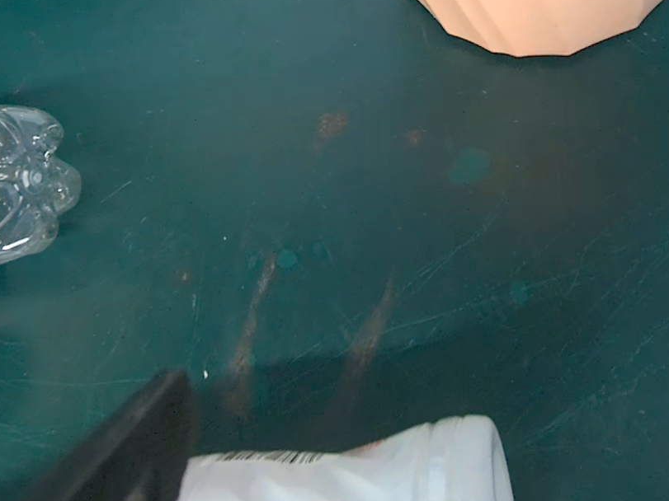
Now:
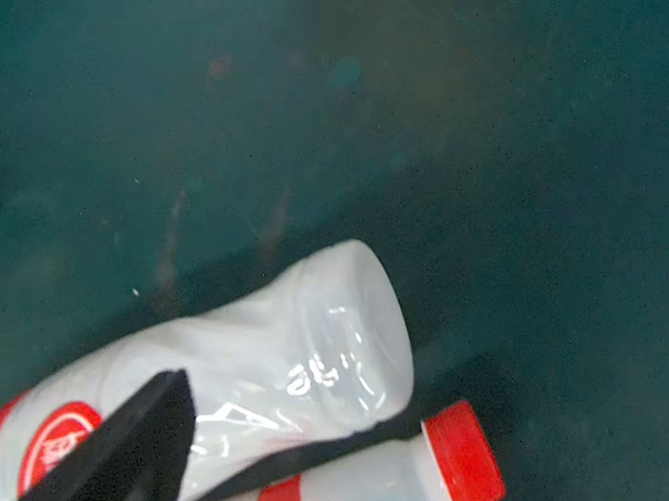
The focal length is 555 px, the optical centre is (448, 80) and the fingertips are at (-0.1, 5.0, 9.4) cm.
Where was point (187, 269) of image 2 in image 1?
[265, 361]
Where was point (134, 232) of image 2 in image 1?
[213, 299]
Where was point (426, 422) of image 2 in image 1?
out of view
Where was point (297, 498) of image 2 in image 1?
out of view
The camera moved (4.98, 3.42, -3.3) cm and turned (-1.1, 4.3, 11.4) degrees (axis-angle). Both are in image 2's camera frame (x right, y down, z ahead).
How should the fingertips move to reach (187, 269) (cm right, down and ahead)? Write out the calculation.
In image 1: (265, 361)
Lens distortion: small
Corrected for the turn = (265, 361) rotated by (1.1, -4.3, -11.4) degrees = (280, 389)
Disparity in y = 389 - 269 = 120 px
Pixels from centre = 389 - 80 = 309 px
Depth = (focal length · move down - pixels from centre · move ahead) / disparity = (555 · 3.42 - 309 · (-3.3)) / 120 = (1898.1 - (-1019.7)) / 120 = 2917.8 / 120 = 24.3 cm
Right of the camera ≈ -11.5 cm
Down from the camera ≈ 7.8 cm
From the fingertips = (right, down, depth) - fingertips = (-11.5, 7.8, 24.3) - (-0.1, 5.0, 9.4) = (-11.4, 2.8, 14.9) cm
If I closed now, would that point be between the fingertips? no
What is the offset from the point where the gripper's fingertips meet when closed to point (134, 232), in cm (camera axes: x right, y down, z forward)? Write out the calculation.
In image 1: (213, 299)
Lens distortion: small
Corrected for the turn = (213, 299) rotated by (1.1, -4.3, -11.4) degrees = (214, 341)
Disparity in y = 341 - 232 = 109 px
Pixels from centre = 341 - 80 = 261 px
Depth = (focal length · move down - pixels from centre · move ahead) / disparity = (555 · 3.42 - 261 · (-3.3)) / 109 = (1898.1 - (-861.3)) / 109 = 2759.4 / 109 = 25.3 cm
Right of the camera ≈ -14.4 cm
Down from the camera ≈ 6.6 cm
From the fingertips = (right, down, depth) - fingertips = (-14.4, 6.6, 25.3) - (-0.1, 5.0, 9.4) = (-14.3, 1.6, 15.9) cm
If I closed now, would that point be between the fingertips? no
